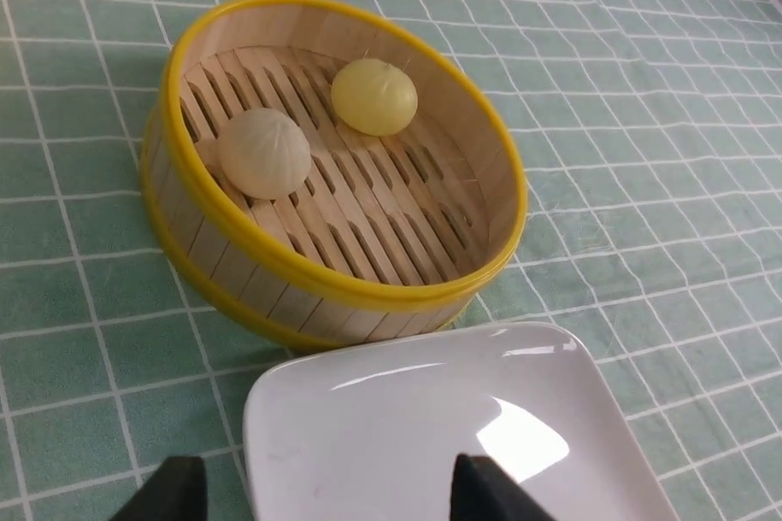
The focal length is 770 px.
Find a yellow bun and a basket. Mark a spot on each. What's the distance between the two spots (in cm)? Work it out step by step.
Yellow bun: pixel (374, 95), depth ≈ 47.2 cm
Basket: pixel (328, 244), depth ≈ 43.9 cm
Offset across the image ≈ 9.9 cm
Depth offset = 47.2 − 43.9 = 3.3 cm
Distance = √(offset across the image² + depth offset²) = √(9.9² + 3.3²) = 10.4 cm
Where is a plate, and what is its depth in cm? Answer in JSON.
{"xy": [367, 415], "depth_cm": 41.1}
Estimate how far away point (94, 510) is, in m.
0.340
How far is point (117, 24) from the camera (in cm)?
51.0
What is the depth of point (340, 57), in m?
0.523
